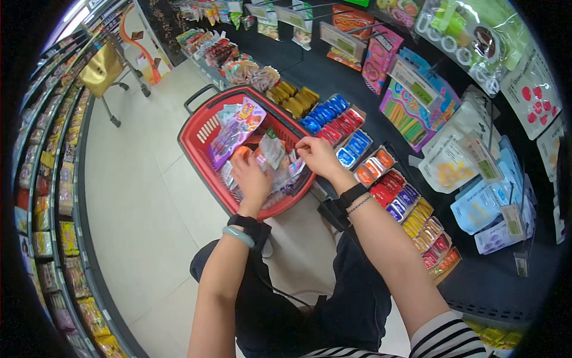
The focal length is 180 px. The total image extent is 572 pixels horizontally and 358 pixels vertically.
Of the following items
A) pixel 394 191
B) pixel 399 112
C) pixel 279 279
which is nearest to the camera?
pixel 399 112

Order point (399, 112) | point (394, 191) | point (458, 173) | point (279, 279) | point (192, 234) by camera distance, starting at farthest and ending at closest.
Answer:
point (192, 234) > point (279, 279) > point (394, 191) > point (399, 112) > point (458, 173)

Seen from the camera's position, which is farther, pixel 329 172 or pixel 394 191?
pixel 394 191

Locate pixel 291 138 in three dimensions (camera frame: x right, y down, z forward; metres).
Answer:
(-0.003, -0.132, 0.593)

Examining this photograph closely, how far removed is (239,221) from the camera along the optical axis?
33.8 cm

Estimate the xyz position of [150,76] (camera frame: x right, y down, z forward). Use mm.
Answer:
(-1222, -878, 1029)

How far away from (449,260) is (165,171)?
4.796 ft

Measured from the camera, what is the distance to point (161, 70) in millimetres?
1032

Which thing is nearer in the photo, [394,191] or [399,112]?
[399,112]

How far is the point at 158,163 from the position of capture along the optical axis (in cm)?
93.6

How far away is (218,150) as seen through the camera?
2.031 feet

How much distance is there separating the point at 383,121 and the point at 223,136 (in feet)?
2.10

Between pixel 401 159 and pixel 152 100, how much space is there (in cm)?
170.9

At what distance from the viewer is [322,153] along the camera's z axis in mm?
367

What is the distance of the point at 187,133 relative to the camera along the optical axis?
556 millimetres

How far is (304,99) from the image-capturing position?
0.61 meters

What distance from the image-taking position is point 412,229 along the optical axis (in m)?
0.49

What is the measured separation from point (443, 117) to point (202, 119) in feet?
2.44

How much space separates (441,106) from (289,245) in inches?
28.58

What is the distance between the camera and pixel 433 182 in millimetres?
354

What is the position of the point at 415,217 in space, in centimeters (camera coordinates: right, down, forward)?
(40.4, 12.5, 49.4)

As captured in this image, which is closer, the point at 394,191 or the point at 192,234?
the point at 394,191

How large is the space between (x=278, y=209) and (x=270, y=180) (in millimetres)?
93
